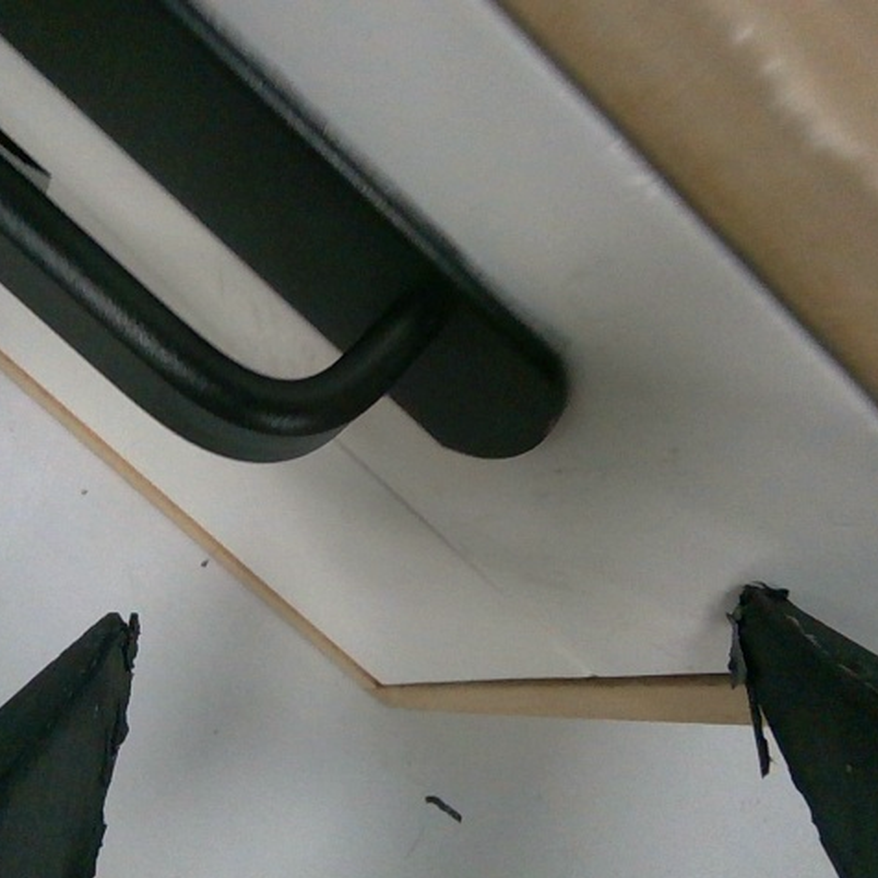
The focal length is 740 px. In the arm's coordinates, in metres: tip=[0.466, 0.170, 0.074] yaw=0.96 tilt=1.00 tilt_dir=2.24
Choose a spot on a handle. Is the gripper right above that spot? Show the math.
Handle: pixel (161, 347)
Spot straight below the gripper: (168, 701)
Gap right in the picture ≈ -0.039 m
Gap up in the picture ≈ 0.020 m
Picture right, in the arm's axes = (cos(yaw), sin(yaw)) = (cos(0.96), sin(0.96)) = (0.574, 0.819)
Picture up, in the arm's axes = (-sin(yaw), cos(yaw)) = (-0.819, 0.574)
Move = gap right × picture right + gap up × picture up = -0.039 × (0.574, 0.819) + 0.020 × (-0.819, 0.574) = (-0.039, -0.020) m
Target = tip + move = (0.466, 0.170) + (-0.039, -0.020) = (0.427, 0.150) m
Length of the move = √((-0.039)² + (-0.020)²) = 0.044 m
Lined up (within 0.02 m)? 0.044 ≥ 0.02, so no
